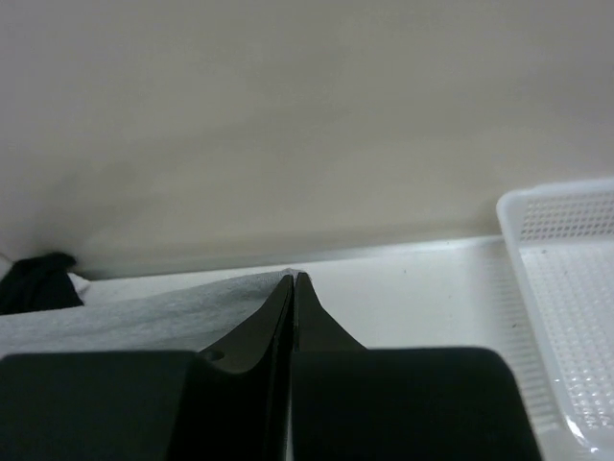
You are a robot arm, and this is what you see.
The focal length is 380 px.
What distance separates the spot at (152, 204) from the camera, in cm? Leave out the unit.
60.7
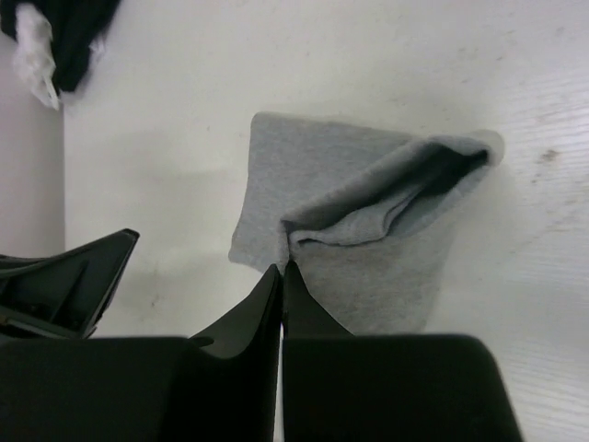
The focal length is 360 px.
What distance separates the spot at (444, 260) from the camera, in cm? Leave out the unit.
27.1
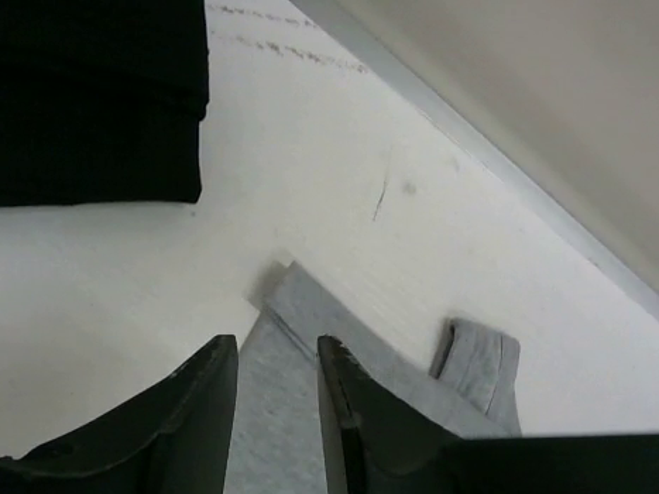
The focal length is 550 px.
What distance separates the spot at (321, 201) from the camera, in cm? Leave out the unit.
27.5
